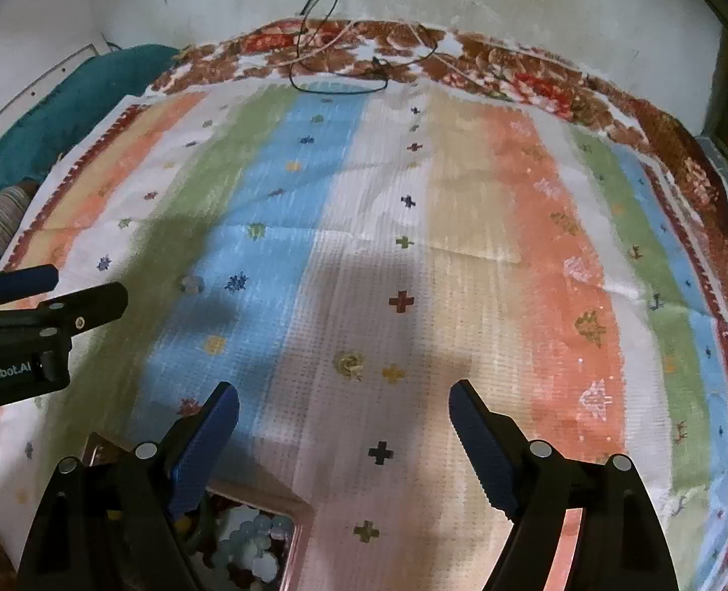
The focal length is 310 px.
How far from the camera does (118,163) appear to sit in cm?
38.1

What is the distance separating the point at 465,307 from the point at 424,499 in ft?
0.489

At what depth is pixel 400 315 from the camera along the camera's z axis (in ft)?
0.788

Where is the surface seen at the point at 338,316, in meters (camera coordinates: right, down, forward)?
(-0.019, 0.016, 0.240)

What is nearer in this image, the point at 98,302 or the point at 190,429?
the point at 190,429

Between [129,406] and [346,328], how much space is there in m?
0.193

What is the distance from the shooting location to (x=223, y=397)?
0.095 m

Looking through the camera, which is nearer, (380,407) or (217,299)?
(380,407)

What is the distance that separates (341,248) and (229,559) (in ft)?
0.859

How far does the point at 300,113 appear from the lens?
418 millimetres

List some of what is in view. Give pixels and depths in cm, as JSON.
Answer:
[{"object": "cloth", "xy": [401, 260], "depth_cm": 26.7}]

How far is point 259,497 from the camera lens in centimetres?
15.2

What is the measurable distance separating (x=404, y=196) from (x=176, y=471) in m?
0.303

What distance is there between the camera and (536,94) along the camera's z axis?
19.75 inches

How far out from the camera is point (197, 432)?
0.247 feet

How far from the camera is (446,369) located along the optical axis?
0.218 m

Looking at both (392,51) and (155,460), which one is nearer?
(155,460)

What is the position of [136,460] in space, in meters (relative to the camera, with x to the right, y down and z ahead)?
(-0.061, 0.044, 0.059)
